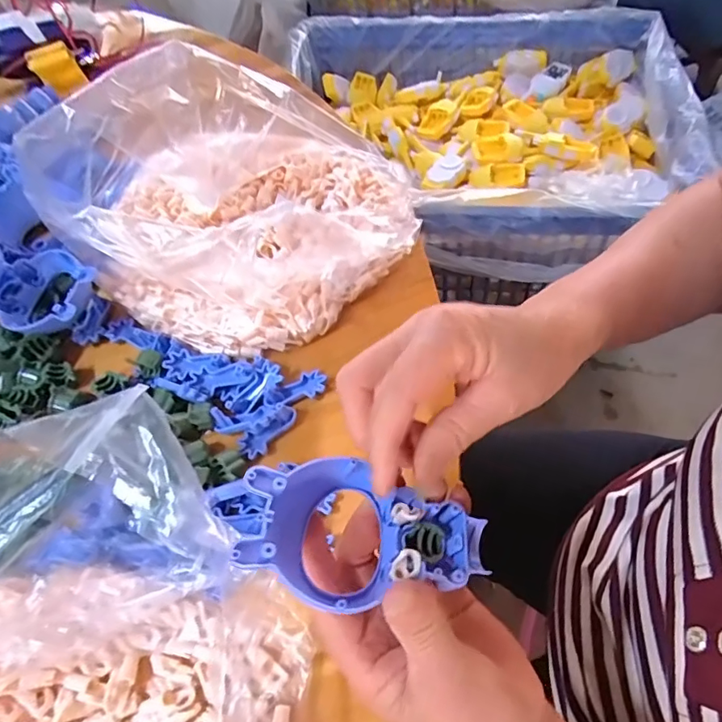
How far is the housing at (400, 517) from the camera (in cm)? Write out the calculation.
Edges: (237, 543), (480, 541)
True size ≈ 10.0 cm
Size in the image = √((480 - 237)² + (543 - 541)²) = 243 px
Focal length ≈ 490 px
Depth = focal length · true size / size in the image = 490 · 10.0 / 243 = 20.2 cm
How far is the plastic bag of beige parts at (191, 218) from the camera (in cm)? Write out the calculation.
Edges: (95, 80), (336, 322)
True size ≈ 22.3 cm
Size in the image = √((336 - 95)² + (322 - 80)²) = 342 px
Depth = focal length · true size / size in the image = 490 · 22.3 / 342 = 32.0 cm
